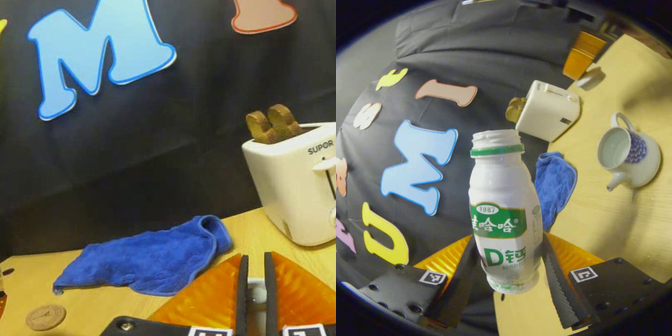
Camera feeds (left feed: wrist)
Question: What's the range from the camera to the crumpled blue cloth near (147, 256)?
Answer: Approximately 42.3 centimetres

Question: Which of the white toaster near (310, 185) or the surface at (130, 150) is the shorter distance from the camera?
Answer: The white toaster near (310, 185)

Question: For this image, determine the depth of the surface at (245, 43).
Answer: Approximately 49.1 centimetres

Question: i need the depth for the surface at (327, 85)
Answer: Approximately 47.9 centimetres

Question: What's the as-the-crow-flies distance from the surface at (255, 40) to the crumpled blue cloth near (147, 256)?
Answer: Approximately 52.5 centimetres

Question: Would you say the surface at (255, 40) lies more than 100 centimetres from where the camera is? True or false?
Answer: False

